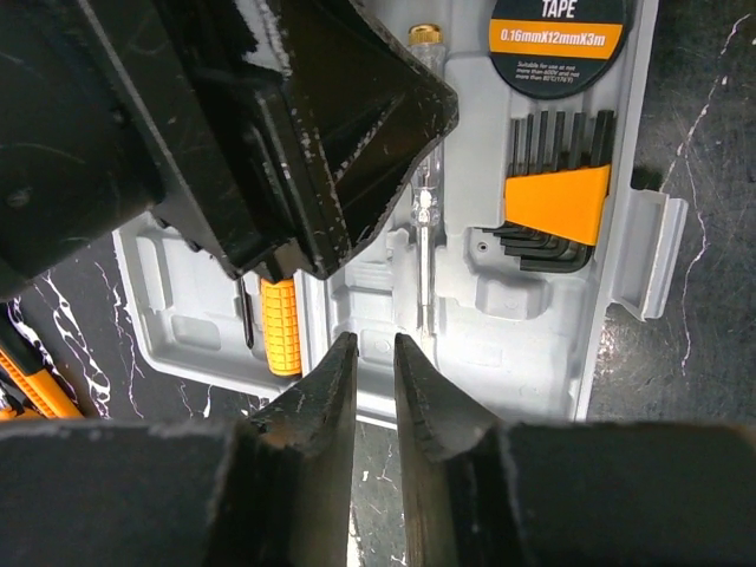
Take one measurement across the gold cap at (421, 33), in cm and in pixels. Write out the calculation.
Physical size: about 1.2 cm
Edges: (409, 35), (441, 32)
Size in pixels = sqrt((441 - 409)^2 + (35 - 32)^2) = 32 px
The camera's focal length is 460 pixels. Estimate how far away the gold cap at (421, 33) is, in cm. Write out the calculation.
Distance = focal length * physical size / size in pixels = 460 * 1.2 / 32 = 17.2 cm
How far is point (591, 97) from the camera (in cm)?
15.8
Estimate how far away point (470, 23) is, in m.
0.171
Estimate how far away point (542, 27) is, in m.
0.154
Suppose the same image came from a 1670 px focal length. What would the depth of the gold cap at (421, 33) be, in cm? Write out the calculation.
Distance = focal length * physical size / size in pixels = 1670 * 1.2 / 32 = 62.6 cm
